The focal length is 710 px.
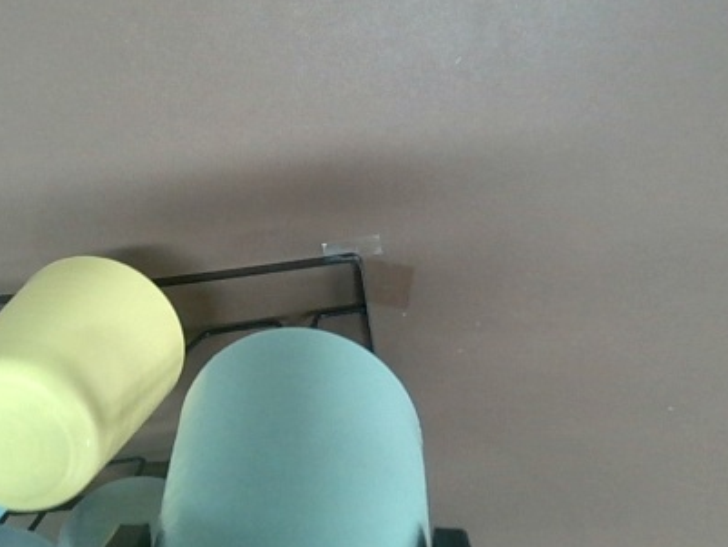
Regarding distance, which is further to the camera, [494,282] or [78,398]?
[494,282]

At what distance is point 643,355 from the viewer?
1.252 ft

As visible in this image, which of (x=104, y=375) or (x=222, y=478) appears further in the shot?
(x=104, y=375)

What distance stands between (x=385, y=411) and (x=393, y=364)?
21.0cm

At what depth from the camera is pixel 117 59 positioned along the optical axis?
0.344m

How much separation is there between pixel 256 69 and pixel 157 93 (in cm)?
5.1

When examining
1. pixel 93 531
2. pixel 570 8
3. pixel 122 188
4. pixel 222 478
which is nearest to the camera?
pixel 222 478

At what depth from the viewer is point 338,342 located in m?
0.192

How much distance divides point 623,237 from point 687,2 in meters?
0.113

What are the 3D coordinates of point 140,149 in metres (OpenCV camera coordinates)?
(-0.113, -0.062, 0.355)

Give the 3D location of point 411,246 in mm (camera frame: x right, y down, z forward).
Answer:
(24, -14, 367)

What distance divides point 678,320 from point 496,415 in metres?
0.108

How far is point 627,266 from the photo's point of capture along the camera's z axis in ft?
1.209

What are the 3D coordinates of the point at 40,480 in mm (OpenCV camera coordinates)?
(-106, 68, 224)

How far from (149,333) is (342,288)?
0.124m

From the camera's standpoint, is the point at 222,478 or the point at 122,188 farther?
the point at 122,188

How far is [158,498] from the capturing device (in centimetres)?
30.2

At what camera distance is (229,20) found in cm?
33.9

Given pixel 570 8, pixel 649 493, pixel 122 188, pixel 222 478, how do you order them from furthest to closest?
pixel 649 493 → pixel 122 188 → pixel 570 8 → pixel 222 478

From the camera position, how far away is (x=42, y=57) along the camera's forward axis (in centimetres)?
34.4

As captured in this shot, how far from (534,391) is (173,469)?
0.860 feet

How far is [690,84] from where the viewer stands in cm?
34.4

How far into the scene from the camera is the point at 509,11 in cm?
33.6
